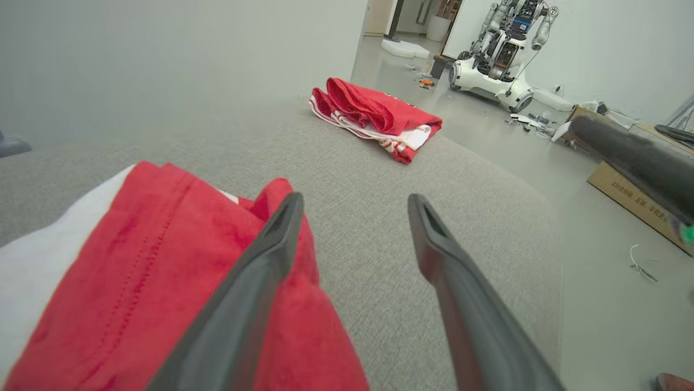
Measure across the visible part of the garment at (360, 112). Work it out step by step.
Real span ≈ 19.4 cm
Endpoints: (312, 90), (425, 142)
Apparent span = √((425 − 312)² + (142 − 90)²) = 124 px
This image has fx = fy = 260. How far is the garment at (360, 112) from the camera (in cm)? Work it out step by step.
Depth = focal length × real span ÷ apparent span = 260 × 19.4 ÷ 124 = 40.7 cm
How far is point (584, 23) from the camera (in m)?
2.137
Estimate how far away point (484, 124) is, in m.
1.823
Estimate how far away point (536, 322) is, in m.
0.232
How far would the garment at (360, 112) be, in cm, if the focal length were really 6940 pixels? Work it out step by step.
Depth = focal length × real span ÷ apparent span = 6940 × 19.4 ÷ 124 = 1085.8 cm
